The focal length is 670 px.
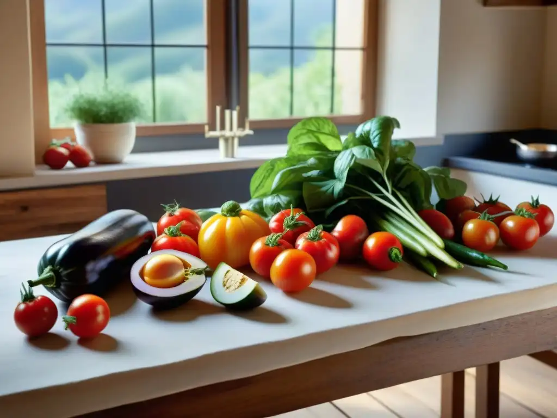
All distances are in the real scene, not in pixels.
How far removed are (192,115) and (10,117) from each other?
937 mm

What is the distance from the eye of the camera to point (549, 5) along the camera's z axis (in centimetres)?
315

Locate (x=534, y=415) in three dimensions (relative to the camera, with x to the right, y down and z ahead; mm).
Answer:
(904, 727, 2381)

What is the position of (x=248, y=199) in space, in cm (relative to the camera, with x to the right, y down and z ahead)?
(-12, -4, 278)

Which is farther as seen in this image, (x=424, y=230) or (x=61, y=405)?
(x=424, y=230)

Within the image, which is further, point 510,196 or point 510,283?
point 510,196

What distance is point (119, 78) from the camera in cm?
289

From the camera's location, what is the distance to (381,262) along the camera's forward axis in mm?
1287

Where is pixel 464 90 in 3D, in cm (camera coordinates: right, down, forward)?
(91, -58, 329)

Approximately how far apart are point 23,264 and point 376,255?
28.0 inches

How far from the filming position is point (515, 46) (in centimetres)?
338

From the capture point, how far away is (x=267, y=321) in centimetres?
105

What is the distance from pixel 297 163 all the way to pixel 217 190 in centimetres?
121

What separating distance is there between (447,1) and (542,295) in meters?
2.24

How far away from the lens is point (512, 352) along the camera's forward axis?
121 centimetres

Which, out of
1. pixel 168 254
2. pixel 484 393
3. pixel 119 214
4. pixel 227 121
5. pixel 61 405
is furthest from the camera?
pixel 227 121

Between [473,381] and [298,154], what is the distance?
1.56 metres

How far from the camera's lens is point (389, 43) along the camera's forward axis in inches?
135

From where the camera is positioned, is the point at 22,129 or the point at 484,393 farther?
the point at 22,129

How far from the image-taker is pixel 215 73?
305 cm

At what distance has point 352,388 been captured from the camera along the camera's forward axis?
1.07 m

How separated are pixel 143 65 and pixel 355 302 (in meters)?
2.09

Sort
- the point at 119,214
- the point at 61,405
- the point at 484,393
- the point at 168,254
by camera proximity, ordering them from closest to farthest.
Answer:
the point at 61,405 → the point at 168,254 → the point at 119,214 → the point at 484,393
